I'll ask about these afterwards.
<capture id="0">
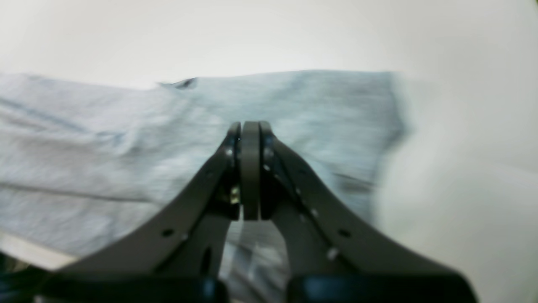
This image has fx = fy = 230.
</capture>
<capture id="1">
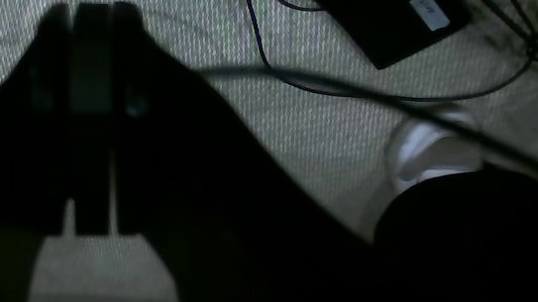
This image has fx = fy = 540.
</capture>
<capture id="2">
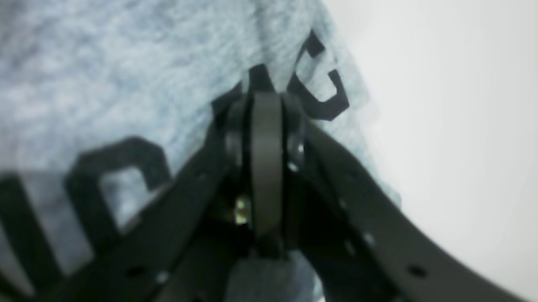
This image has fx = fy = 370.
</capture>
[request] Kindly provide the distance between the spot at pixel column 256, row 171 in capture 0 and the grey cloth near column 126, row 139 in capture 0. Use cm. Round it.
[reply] ~18 cm.
